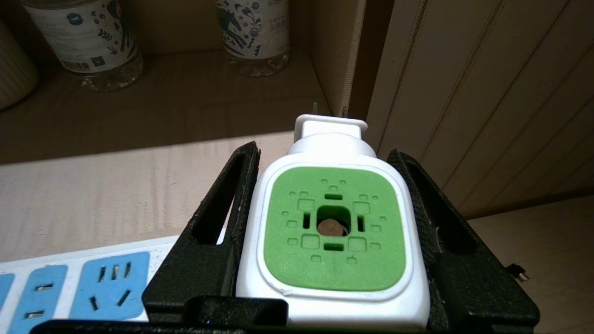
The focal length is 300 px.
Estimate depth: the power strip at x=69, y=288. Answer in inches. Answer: about 6.1 inches
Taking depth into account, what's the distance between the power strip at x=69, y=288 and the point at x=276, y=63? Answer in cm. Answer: about 25.8 centimetres
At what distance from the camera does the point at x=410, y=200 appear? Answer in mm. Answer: about 82 millimetres
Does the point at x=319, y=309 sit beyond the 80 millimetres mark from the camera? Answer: no
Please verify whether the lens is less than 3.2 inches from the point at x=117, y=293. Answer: no
